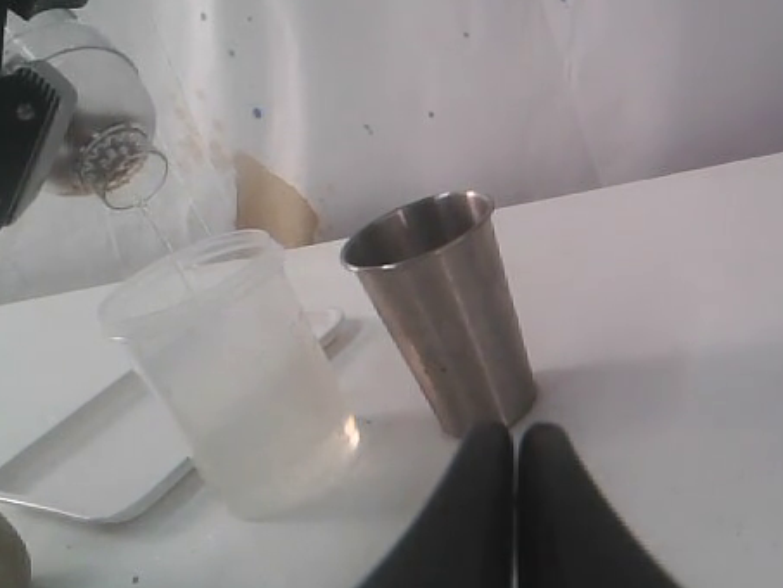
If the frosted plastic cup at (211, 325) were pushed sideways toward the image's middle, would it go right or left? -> right
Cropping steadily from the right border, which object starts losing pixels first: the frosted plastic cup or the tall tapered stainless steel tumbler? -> the tall tapered stainless steel tumbler
